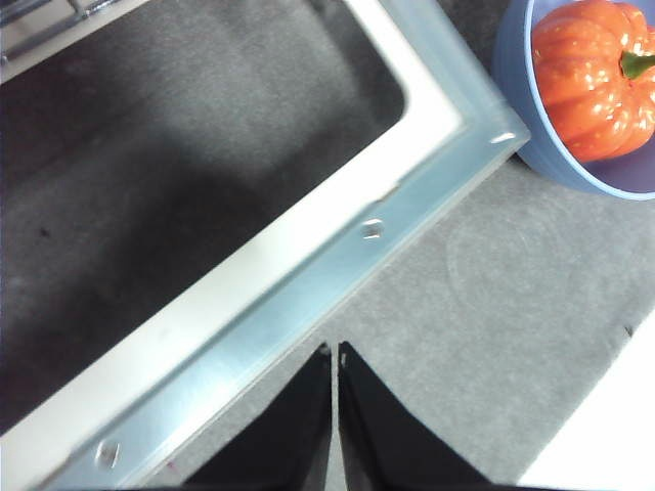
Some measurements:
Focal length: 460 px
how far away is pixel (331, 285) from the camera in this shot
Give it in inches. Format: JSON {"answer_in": 7.3}
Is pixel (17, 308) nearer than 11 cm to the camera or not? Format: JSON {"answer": false}
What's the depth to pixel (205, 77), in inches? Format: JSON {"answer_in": 8.4}
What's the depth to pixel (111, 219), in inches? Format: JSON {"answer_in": 7.8}
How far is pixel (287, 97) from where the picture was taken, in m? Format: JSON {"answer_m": 0.226}
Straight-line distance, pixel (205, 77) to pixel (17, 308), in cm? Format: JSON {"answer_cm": 12.5}
